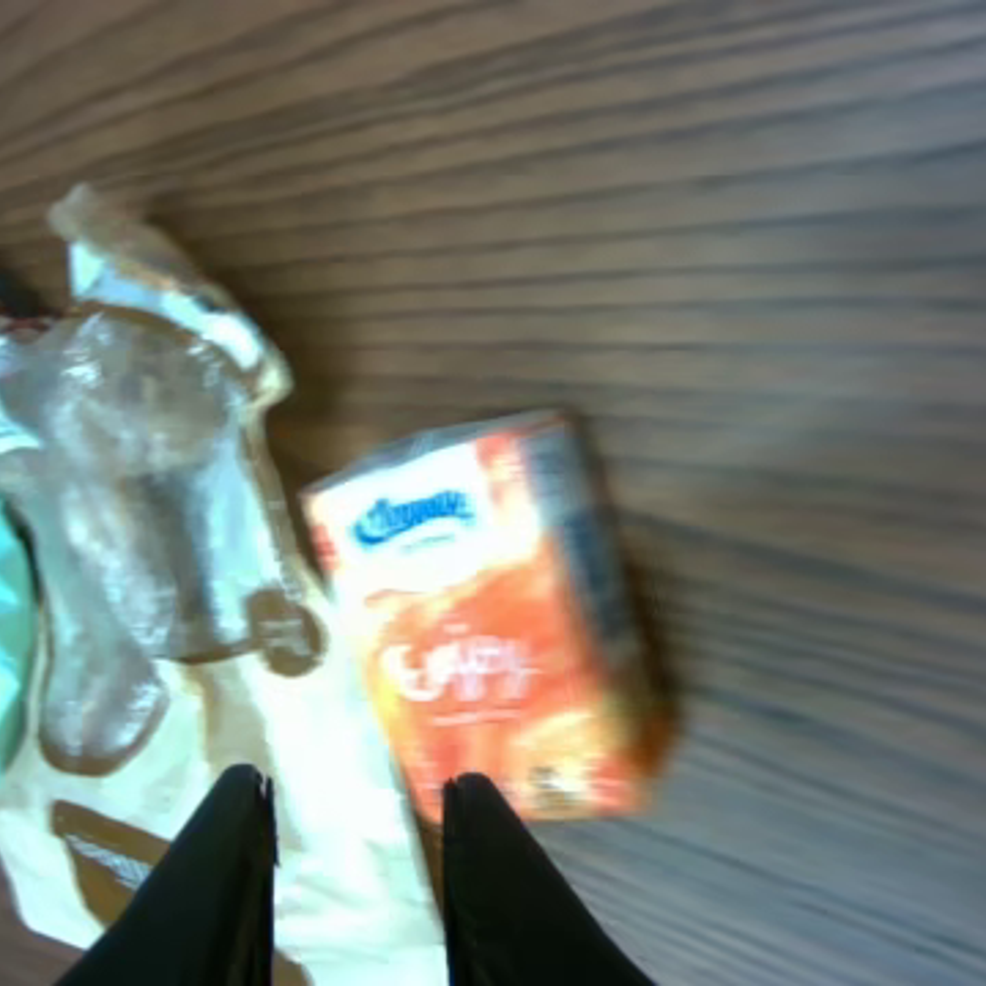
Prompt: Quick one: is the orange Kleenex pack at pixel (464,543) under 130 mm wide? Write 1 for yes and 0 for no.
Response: 1

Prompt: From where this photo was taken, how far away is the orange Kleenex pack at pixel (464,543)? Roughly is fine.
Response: Estimated at 17 cm.

